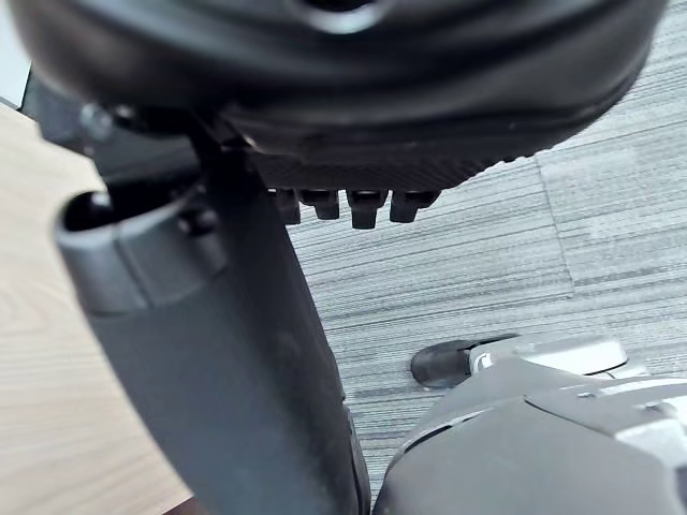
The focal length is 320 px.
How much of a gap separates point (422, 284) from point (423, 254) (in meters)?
0.057

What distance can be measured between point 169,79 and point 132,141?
11mm

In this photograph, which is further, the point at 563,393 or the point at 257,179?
the point at 563,393

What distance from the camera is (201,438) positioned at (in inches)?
2.52

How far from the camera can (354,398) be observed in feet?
1.950

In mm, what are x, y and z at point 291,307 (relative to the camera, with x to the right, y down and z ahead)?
(-13, 11, 71)

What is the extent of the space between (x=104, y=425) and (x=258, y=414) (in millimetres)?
416

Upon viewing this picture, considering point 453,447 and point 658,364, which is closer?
point 453,447

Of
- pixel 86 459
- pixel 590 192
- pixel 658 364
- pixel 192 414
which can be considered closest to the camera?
pixel 192 414

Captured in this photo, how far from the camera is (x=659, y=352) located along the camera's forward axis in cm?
48.0

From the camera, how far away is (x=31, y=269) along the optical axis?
0.315 metres

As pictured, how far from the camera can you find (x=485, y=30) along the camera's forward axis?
42mm

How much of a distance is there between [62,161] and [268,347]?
0.444 m

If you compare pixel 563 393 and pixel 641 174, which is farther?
pixel 641 174

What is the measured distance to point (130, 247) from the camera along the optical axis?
49mm

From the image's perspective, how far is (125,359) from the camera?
5.7 cm

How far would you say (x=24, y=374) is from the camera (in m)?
0.294

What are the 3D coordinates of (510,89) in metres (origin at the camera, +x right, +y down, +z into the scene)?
(0.024, -0.026, 0.049)

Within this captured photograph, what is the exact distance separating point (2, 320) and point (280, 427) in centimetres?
37.1

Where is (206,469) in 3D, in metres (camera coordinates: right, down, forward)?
(-0.030, 0.044, 0.067)

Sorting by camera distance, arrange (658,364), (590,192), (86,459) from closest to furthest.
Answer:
(86,459)
(658,364)
(590,192)

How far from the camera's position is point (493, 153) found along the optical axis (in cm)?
6.4

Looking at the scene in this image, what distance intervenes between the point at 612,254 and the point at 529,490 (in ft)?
1.921
